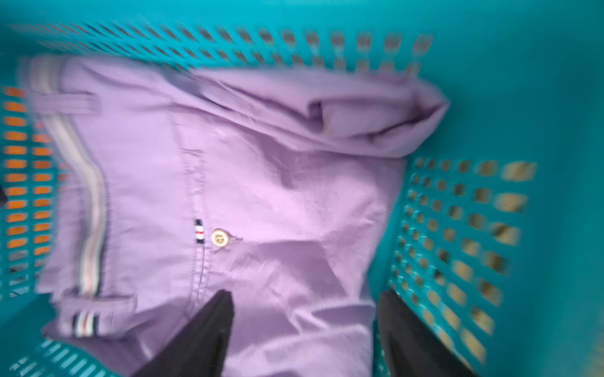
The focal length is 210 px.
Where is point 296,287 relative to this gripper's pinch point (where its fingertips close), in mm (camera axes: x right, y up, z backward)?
(-4, -17, -56)

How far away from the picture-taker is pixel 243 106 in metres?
0.129

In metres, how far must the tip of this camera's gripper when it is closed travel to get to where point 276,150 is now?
0.088

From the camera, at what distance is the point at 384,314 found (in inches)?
3.52

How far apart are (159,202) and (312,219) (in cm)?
11.5

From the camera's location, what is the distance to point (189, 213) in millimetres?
154

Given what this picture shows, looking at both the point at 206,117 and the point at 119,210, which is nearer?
the point at 206,117

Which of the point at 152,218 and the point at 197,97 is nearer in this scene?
the point at 197,97

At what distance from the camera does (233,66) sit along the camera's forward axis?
0.401ft

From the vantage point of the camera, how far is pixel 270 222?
0.149 metres

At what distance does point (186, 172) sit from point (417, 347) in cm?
15.2

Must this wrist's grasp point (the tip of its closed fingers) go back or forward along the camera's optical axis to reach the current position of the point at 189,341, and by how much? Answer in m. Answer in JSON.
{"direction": "back", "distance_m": 0.026}

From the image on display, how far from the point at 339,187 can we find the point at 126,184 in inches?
6.14

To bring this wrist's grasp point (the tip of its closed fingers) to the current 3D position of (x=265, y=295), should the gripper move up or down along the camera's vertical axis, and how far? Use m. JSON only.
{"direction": "down", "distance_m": 0.025}

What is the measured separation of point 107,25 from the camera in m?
0.113

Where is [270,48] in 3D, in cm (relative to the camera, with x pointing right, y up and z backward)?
(-1.5, 6.5, -10.6)

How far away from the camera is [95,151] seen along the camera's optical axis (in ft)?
0.490

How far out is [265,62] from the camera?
11.6 cm

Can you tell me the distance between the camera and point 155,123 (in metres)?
0.139

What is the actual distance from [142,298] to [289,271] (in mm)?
123

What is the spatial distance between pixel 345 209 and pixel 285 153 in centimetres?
5.4

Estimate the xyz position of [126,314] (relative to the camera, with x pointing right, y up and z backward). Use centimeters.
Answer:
(-14.0, -9.7, -17.0)

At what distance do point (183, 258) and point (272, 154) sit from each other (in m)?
0.104

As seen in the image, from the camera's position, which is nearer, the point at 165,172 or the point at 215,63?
the point at 215,63

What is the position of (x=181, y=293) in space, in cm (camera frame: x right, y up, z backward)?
(-9.4, -7.9, -16.6)
